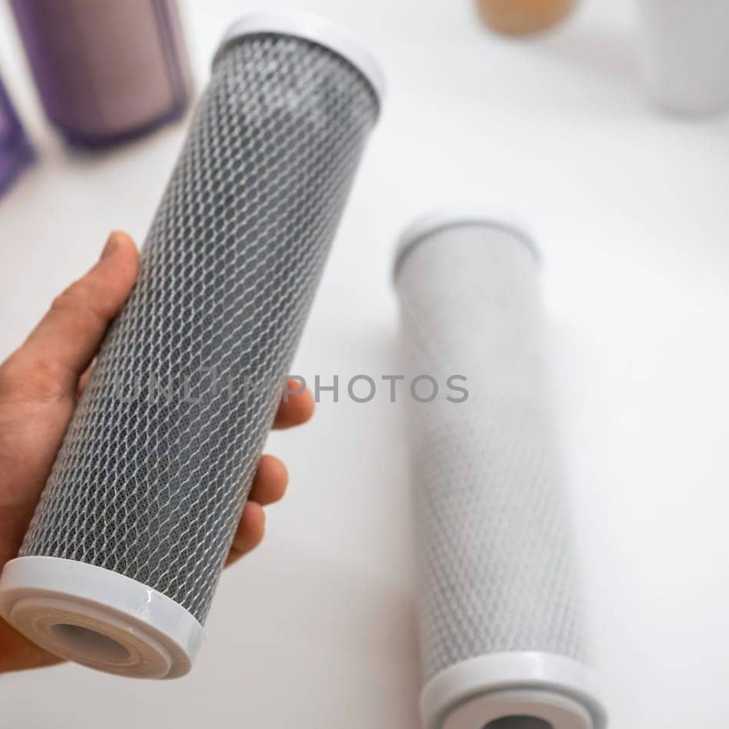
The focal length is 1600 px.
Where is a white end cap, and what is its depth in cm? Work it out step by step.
Pixel: (98, 618)
Edge pixels: (0, 581), (196, 652)
Size in pixels = sqrt((196 - 0)**2 + (652 - 581)**2) = 208 px
True size ~ 7.2 cm
Distance = focal length * true size / size in pixels = 1600 * 7.2 / 208 = 55.4 cm
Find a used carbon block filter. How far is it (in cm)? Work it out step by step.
Pixel: (196, 358)
Edge pixels: (83, 662), (319, 19)
Size in pixels = sqrt((319 - 83)**2 + (662 - 19)**2) = 685 px
True size ~ 24.9 cm
Distance = focal length * true size / size in pixels = 1600 * 24.9 / 685 = 58.2 cm
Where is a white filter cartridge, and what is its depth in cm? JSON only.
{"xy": [489, 504], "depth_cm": 63.0}
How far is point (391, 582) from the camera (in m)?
0.68
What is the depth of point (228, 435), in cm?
58.1
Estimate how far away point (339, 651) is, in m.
0.66
